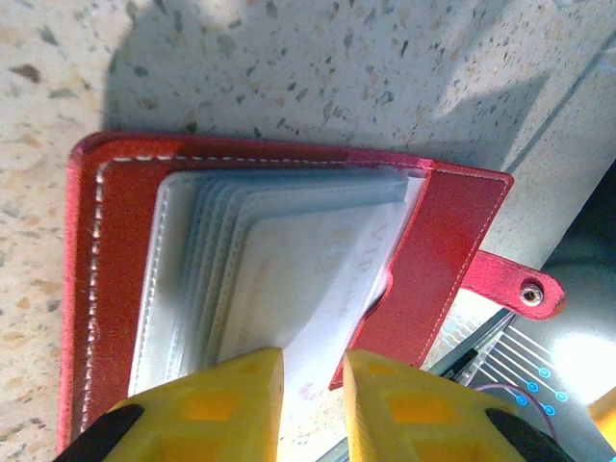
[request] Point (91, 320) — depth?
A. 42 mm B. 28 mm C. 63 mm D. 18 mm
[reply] C. 63 mm
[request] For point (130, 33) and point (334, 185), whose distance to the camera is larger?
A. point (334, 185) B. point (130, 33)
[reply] A. point (334, 185)
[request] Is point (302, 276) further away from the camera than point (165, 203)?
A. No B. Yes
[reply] B. Yes
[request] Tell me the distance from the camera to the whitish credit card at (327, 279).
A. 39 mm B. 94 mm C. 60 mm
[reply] B. 94 mm
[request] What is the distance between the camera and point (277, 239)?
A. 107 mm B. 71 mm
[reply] B. 71 mm
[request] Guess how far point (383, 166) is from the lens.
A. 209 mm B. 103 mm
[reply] B. 103 mm
